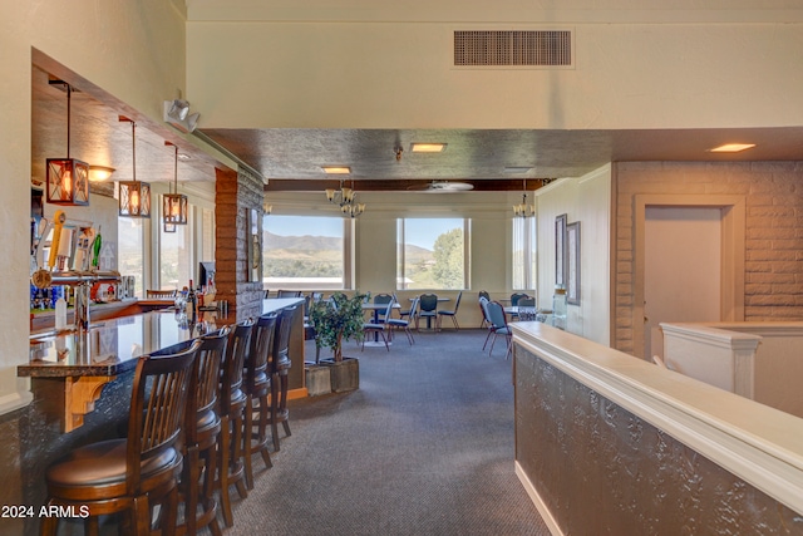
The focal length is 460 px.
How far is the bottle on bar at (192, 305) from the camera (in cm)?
353.9
